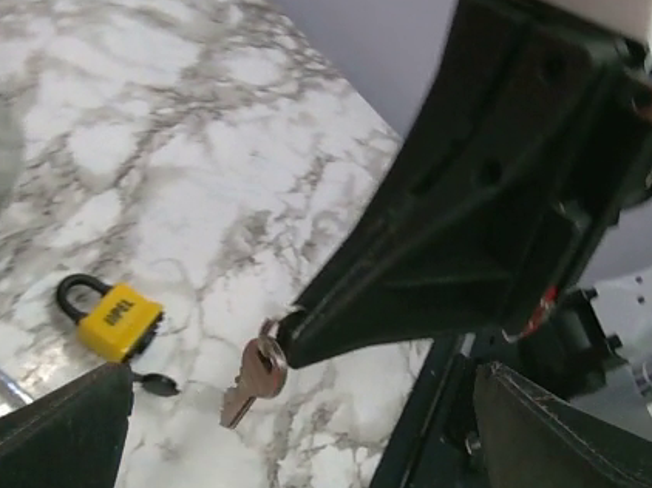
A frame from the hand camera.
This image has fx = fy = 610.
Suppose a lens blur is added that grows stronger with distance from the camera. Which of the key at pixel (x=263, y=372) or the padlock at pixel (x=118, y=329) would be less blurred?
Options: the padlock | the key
the key
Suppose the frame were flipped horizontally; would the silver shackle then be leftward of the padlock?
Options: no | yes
no
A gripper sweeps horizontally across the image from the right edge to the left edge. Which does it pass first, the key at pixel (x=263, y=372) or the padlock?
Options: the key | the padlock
the key
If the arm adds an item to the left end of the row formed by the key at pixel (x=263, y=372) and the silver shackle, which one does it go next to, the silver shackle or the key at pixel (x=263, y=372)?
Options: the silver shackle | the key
the silver shackle
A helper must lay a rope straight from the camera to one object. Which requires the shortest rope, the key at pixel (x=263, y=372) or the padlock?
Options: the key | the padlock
the key
